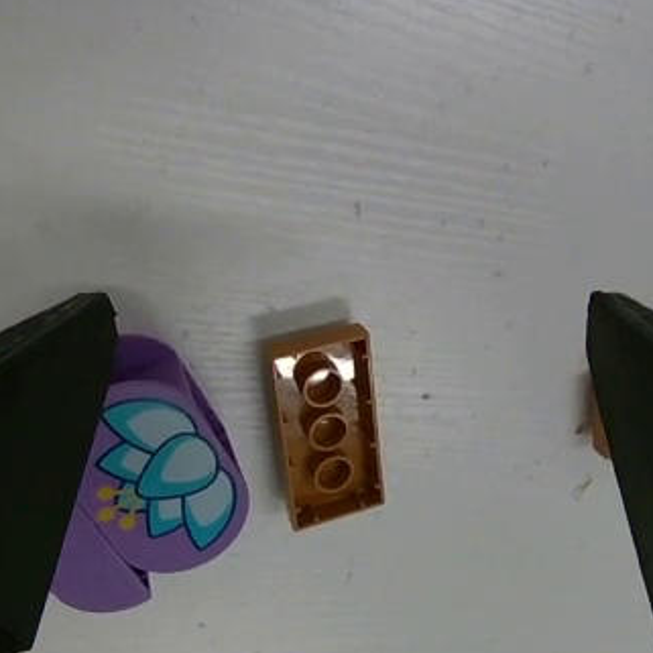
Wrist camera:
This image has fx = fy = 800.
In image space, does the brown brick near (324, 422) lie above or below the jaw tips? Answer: Below.
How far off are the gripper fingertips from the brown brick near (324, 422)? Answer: Approximately 11.6 cm.
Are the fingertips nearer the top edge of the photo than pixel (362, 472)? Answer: Yes.
